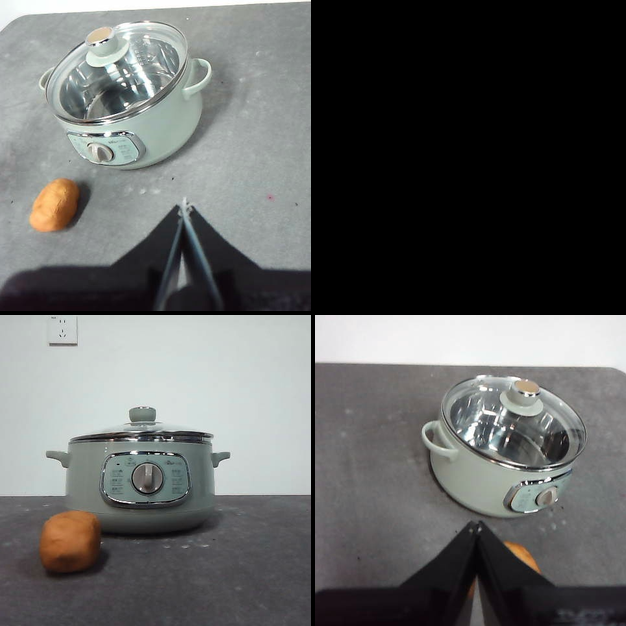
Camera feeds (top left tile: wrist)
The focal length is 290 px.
left/right shift for the pot at pixel 146,129 (cm; count right as positive): -5.8
